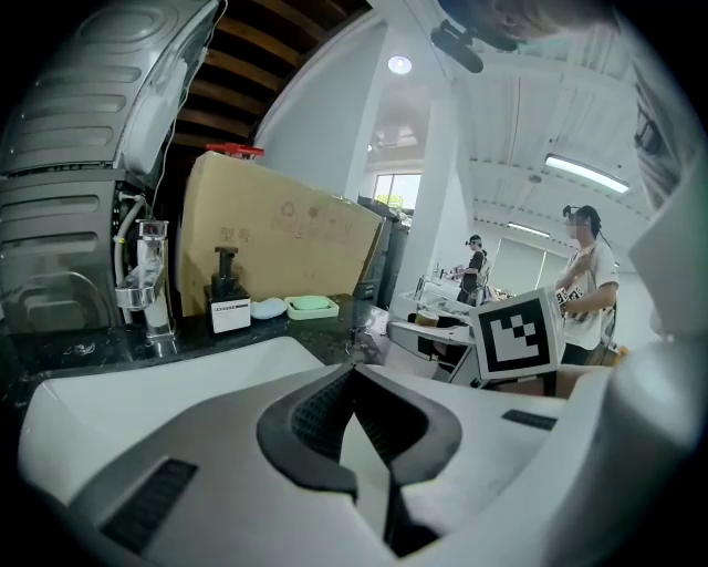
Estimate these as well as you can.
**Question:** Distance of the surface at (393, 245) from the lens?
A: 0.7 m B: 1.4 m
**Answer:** B

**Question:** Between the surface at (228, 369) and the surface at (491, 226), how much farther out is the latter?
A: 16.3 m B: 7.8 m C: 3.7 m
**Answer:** C

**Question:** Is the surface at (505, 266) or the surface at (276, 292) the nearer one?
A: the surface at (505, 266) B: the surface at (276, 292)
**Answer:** B

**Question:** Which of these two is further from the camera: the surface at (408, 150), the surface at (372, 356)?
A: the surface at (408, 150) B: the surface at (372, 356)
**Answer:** A

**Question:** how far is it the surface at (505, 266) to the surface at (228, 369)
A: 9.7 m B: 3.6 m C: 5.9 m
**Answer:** C

